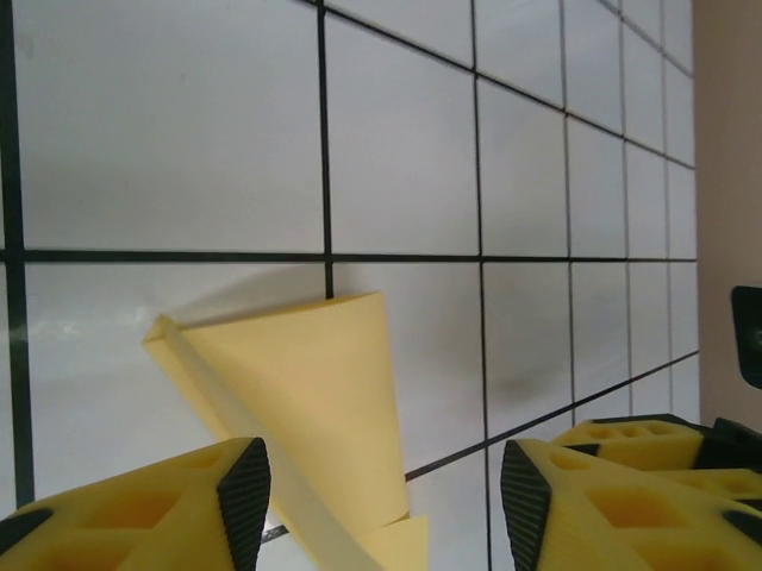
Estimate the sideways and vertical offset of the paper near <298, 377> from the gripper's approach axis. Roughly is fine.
Left by 3 cm; down by 4 cm.
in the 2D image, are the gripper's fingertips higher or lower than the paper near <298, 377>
Lower.
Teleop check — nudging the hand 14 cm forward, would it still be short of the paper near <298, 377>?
No.
